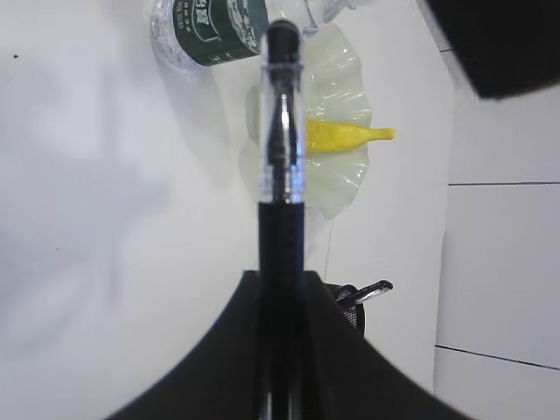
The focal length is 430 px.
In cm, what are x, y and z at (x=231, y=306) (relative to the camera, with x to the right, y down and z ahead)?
(-1.1, 2.5, 9.6)

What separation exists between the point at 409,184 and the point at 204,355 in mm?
848

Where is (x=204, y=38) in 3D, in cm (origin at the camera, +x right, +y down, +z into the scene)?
(-5.6, -11.2, 31.1)

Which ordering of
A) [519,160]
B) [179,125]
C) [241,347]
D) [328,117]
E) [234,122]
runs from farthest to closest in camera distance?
[519,160] → [328,117] → [234,122] → [179,125] → [241,347]

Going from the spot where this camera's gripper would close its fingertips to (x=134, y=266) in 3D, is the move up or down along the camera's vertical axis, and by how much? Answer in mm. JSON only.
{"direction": "down", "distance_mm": 30}

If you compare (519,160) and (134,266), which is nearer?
(134,266)

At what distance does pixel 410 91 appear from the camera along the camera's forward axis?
890 millimetres

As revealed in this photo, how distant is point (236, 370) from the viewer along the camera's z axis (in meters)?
0.07

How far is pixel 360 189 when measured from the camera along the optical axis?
67.9 centimetres

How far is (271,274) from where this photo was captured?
0.10 metres

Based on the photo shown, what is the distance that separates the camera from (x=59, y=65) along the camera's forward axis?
0.919 ft

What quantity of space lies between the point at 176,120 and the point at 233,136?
7.3 centimetres

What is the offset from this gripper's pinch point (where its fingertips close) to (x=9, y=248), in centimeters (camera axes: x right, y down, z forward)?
(-15.8, 0.7, 13.2)

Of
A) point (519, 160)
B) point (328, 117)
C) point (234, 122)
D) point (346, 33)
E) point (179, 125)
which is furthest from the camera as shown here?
point (519, 160)

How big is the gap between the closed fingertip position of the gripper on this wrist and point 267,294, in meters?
0.02

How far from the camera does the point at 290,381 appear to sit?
0.325 ft

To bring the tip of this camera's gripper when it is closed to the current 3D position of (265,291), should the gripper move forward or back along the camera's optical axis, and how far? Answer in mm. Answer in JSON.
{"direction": "back", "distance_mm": 22}

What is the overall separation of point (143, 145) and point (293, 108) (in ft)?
0.86

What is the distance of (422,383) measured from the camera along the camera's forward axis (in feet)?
3.05

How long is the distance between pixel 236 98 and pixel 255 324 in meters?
0.36

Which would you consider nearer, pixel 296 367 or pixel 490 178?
pixel 296 367

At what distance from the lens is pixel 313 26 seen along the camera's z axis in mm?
296

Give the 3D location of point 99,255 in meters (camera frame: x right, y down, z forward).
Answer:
(-0.127, 0.043, 0.300)

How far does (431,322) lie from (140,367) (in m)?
0.83

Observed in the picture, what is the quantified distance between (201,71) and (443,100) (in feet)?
2.87

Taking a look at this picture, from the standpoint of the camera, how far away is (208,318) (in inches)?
15.34

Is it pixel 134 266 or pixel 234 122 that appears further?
pixel 234 122
